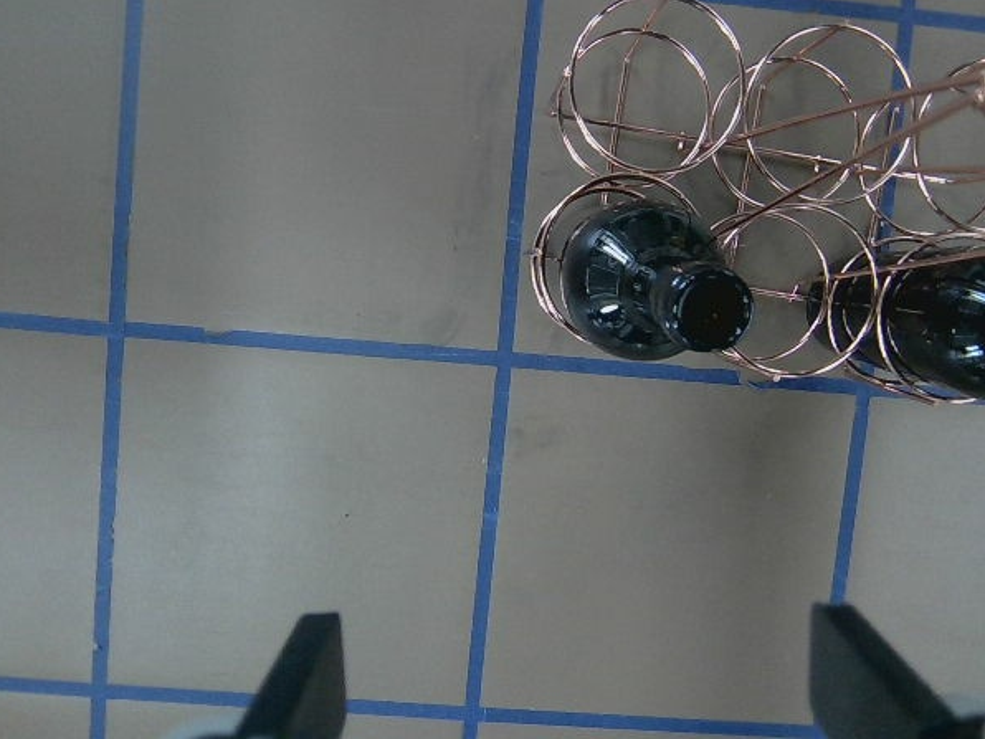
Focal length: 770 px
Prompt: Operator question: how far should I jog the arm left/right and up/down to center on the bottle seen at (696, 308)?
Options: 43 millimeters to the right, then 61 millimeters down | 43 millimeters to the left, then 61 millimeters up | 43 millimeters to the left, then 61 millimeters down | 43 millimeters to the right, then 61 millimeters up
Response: 43 millimeters to the right, then 61 millimeters up

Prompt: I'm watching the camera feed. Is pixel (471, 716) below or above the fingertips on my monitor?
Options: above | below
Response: below

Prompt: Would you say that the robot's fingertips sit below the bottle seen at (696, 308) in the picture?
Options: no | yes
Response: yes

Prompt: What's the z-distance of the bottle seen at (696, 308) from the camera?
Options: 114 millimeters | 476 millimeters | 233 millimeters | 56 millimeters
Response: 233 millimeters

